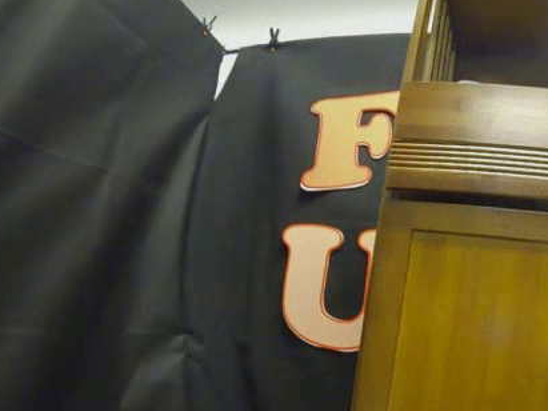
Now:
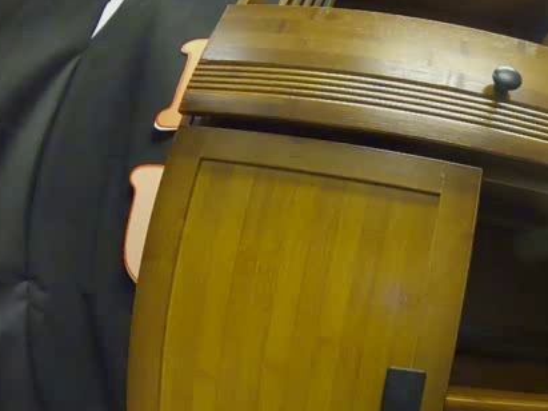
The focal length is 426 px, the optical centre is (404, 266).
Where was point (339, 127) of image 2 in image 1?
[531, 198]
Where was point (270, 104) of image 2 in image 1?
[471, 180]
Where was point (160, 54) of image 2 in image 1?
[290, 114]
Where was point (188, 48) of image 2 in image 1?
[319, 109]
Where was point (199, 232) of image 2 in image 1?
[420, 293]
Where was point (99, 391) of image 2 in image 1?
out of view
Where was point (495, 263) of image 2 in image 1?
out of view
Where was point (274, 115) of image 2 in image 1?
[473, 188]
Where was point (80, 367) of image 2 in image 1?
[235, 410]
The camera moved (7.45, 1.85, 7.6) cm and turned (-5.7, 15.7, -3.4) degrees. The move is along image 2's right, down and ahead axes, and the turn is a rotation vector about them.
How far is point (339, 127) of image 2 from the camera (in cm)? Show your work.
Same point in image 1: (531, 198)
Lens distortion: too large to triangulate
Estimated depth: about 34.1 cm
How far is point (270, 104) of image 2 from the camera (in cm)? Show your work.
Same point in image 1: (471, 180)
Lens distortion: too large to triangulate
Estimated depth: about 33.5 cm
